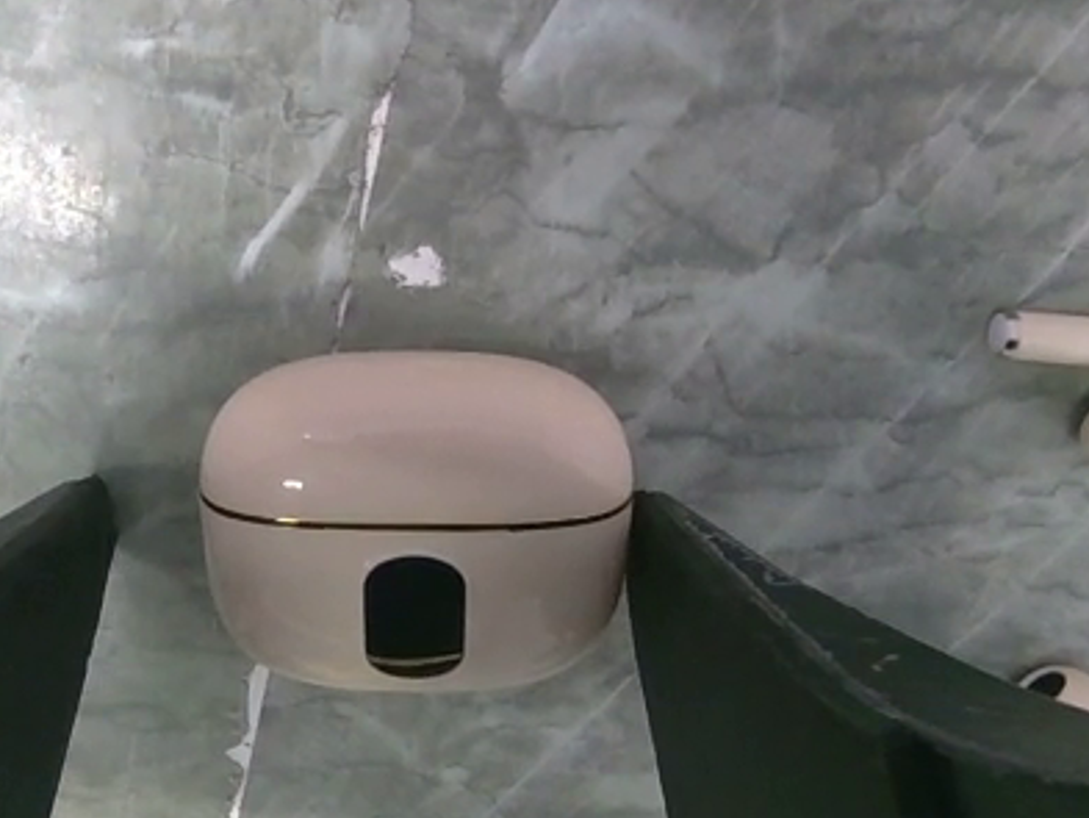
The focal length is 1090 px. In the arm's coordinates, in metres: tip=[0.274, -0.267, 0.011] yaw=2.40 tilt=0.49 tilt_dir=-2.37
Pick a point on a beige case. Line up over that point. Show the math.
Beige case: at (417, 511)
Going straight down, the gripper lands at: (366, 510)
Gap right in the picture ≈ 0.006 m
Gap up in the picture ≈ 0.012 m
Picture right, in the arm's axes = (cos(yaw), sin(yaw)) = (cos(2.40), sin(2.40)) = (-0.737, 0.675)
Picture up, in the arm's axes = (-sin(yaw), cos(yaw)) = (-0.675, -0.737)
Move = gap right × picture right + gap up × picture up = 0.006 × (-0.737, 0.675) + 0.012 × (-0.675, -0.737) = (-0.013, -0.005) m
Target = tip + move = (0.274, -0.267) + (-0.013, -0.005) = (0.261, -0.272) m
Distance to move = √((-0.013)² + (-0.005)²) = 0.014 m
Lined up to begin with (within 0.02 m)? 0.014 < 0.02, so yes
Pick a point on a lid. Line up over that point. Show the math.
Lid: at (392, 442)
Going straight down, the gripper lands at: (366, 510)
Gap right in the picture ≈ 0.003 m
Gap up in the picture ≈ 0.020 m
Picture right, in the arm's axes = (cos(yaw), sin(yaw)) = (cos(2.40), sin(2.40)) = (-0.737, 0.675)
Picture up, in the arm's axes = (-sin(yaw), cos(yaw)) = (-0.675, -0.737)
Move = gap right × picture right + gap up × picture up = 0.003 × (-0.737, 0.675) + 0.020 × (-0.675, -0.737) = (-0.016, -0.013) m
Target = tip + move = (0.274, -0.267) + (-0.016, -0.013) = (0.258, -0.280) m
Distance to move = √((-0.016)² + (-0.013)²) = 0.021 m
Lined up to begin with (within 0.02 m)? 0.021 ≥ 0.02, so no
